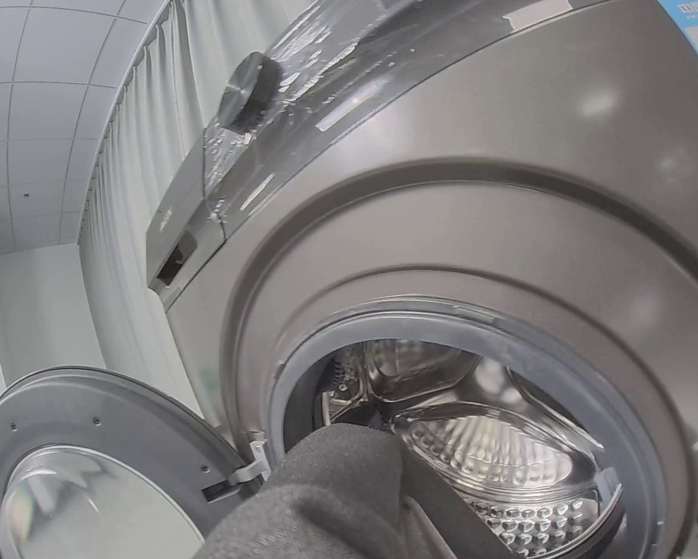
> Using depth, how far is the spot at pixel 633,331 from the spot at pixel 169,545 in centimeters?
44.3 centimetres.
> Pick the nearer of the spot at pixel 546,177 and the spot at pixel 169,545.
The spot at pixel 546,177.
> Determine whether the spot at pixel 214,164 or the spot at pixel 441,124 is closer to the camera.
The spot at pixel 441,124.
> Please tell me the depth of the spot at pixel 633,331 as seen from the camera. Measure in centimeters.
9.3 centimetres.
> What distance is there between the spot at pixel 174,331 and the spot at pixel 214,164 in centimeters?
22.4 centimetres.
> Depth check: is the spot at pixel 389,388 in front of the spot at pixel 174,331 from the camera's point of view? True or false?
False.
